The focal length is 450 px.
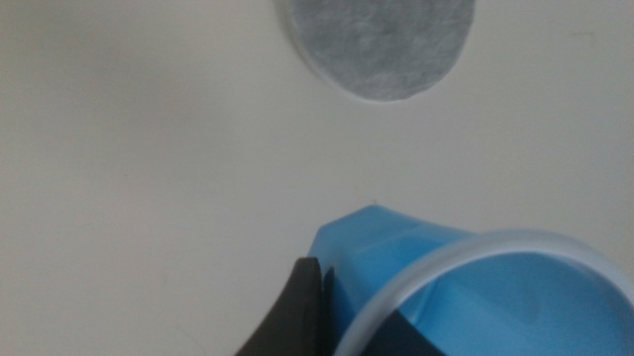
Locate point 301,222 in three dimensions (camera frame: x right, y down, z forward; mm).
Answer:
(-7, 20, 203)

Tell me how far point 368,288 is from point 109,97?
13.5 centimetres

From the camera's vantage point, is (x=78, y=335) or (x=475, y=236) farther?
(x=475, y=236)

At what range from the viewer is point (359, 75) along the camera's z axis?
203 millimetres

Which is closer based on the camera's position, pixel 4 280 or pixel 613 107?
pixel 4 280

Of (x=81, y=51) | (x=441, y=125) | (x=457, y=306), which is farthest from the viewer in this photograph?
(x=441, y=125)

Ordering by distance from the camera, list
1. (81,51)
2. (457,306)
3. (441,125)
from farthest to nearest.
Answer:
(441,125) → (81,51) → (457,306)

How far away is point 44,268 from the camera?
17.7 cm

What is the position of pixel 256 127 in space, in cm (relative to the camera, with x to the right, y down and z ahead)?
(-2.6, -2.2, 19.6)

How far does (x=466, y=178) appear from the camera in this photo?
0.742 feet

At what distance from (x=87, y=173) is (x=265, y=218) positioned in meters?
0.07

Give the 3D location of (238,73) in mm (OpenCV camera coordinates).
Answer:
(-34, -45, 192)

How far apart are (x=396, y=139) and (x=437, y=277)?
0.08 m

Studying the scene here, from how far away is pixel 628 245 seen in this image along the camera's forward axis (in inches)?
10.20

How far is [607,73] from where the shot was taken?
0.25 m

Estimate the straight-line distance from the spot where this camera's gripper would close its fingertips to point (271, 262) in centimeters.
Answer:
8.6

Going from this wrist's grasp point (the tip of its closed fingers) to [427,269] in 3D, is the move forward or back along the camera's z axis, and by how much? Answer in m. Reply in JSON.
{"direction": "forward", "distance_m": 0.027}

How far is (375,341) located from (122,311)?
0.14m

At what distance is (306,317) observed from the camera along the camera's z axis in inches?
3.43

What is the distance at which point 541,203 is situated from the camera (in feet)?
0.79

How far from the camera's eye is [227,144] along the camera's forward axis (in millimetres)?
193

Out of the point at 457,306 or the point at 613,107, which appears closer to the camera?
the point at 457,306

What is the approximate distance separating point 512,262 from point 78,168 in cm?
16.6

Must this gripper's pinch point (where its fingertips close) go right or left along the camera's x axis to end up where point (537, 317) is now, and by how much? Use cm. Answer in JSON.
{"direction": "right", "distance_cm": 7.0}

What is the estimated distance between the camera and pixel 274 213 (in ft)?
0.66

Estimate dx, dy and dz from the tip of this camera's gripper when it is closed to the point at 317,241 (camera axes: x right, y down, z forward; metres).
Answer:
(-0.004, -0.002, 0.084)

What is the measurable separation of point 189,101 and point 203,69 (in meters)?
0.01
